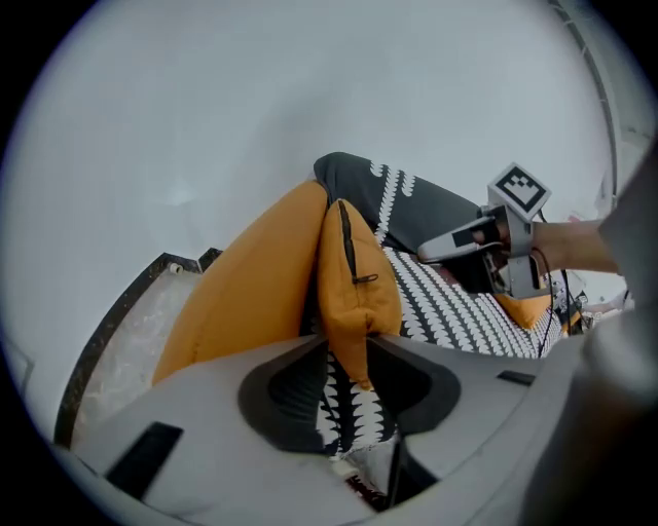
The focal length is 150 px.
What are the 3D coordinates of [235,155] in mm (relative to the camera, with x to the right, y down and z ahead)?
(-360, -381, 447)

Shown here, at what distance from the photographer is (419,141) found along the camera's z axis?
0.449m

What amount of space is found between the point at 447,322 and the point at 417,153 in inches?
22.80

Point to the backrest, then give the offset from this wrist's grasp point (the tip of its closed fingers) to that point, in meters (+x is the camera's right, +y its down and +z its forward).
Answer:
[375,189], offset (0.132, -0.293, 0.384)

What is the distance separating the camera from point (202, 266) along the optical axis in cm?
66.2

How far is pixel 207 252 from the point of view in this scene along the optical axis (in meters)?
0.646

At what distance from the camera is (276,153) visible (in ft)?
1.527

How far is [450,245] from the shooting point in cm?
16.3

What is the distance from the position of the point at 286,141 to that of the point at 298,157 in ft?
0.238

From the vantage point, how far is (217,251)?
0.655 metres

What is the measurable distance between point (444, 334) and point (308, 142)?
68.4 cm

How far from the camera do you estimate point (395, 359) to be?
0.238 ft

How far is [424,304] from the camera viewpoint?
0.353 metres

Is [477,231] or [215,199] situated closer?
[477,231]

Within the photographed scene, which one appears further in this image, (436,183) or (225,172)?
(436,183)

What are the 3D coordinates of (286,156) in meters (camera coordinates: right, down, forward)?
(-0.171, -0.364, 0.476)

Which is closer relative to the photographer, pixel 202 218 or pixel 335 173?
pixel 335 173

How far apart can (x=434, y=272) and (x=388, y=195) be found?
31.9cm
